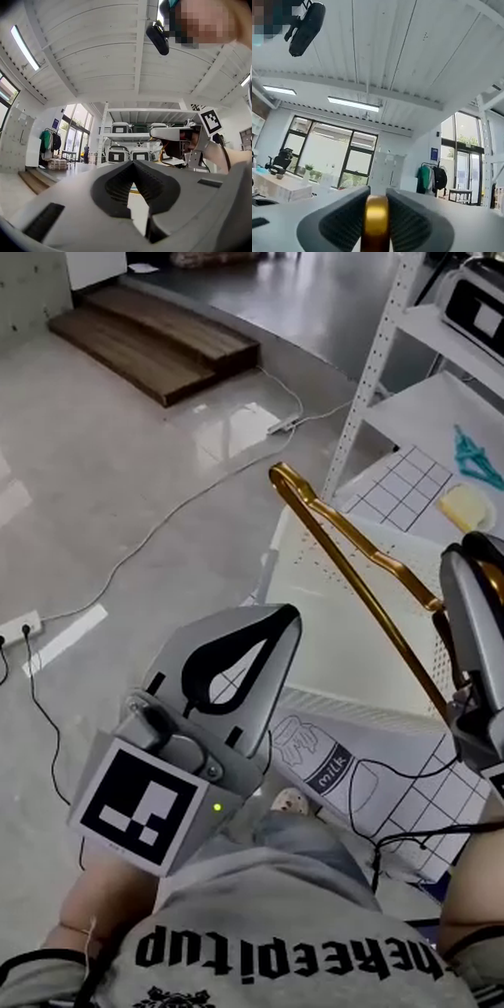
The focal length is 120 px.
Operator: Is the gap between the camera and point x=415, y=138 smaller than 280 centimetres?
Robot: No
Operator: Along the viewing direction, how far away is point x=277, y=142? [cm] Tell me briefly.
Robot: Around 330 centimetres.
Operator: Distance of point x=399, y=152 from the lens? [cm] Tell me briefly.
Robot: About 349 centimetres from the camera.
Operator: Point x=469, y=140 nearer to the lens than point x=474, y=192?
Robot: No
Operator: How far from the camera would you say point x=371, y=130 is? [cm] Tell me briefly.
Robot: Around 390 centimetres.
